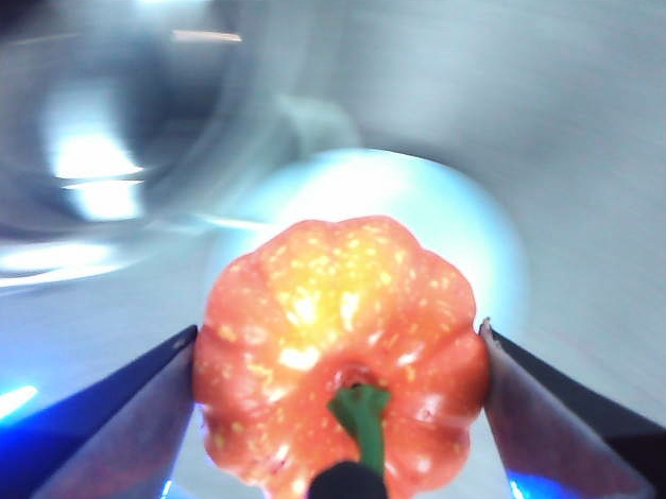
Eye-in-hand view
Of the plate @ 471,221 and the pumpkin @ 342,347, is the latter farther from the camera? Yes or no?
no
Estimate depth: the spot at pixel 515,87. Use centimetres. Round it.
36 centimetres
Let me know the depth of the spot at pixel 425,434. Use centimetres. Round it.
12 centimetres
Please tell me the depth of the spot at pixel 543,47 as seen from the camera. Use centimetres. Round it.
36 centimetres
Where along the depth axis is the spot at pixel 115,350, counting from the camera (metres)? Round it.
0.35 metres
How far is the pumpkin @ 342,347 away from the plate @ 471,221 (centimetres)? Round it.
26 centimetres
